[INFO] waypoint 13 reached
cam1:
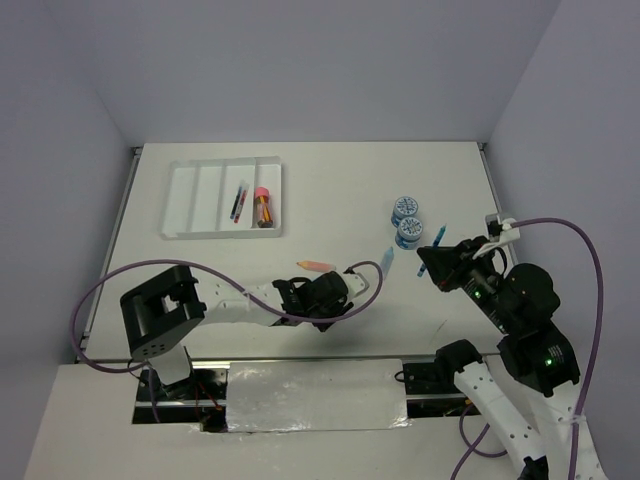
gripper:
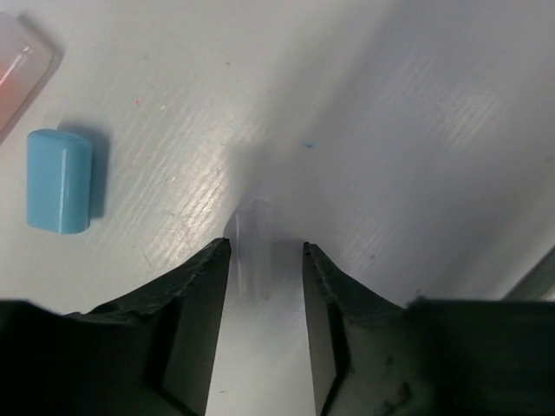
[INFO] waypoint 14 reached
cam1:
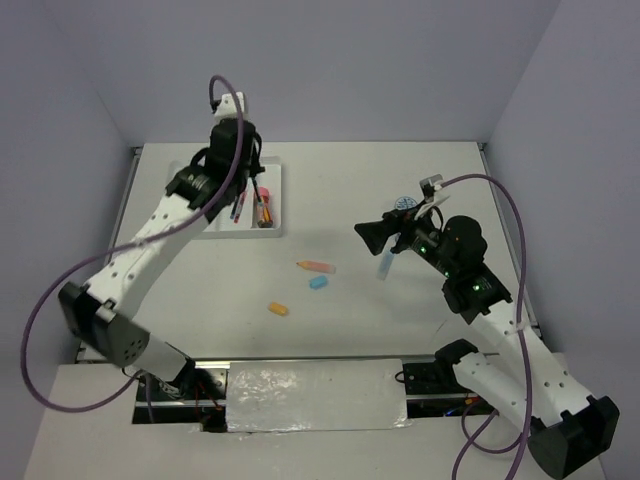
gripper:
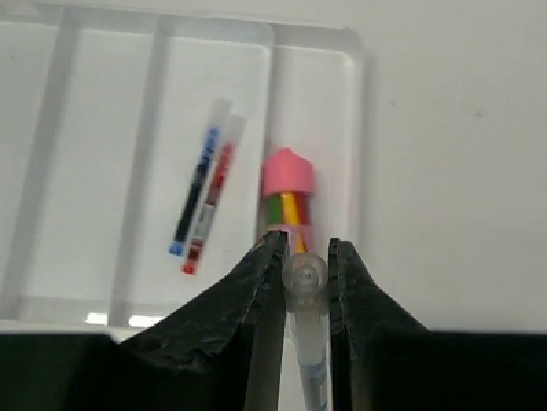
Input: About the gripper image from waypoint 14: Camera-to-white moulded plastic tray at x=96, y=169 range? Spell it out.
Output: forty-seven centimetres
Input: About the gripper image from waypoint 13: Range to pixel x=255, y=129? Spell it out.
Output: fourteen centimetres
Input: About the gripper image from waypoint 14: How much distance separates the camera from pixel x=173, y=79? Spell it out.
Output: forty-nine centimetres
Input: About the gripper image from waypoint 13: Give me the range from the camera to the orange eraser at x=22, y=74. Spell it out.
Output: thirteen centimetres
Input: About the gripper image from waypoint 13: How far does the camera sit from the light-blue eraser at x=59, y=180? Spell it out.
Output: thirteen centimetres
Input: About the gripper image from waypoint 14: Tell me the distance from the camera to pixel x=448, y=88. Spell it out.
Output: fifty centimetres
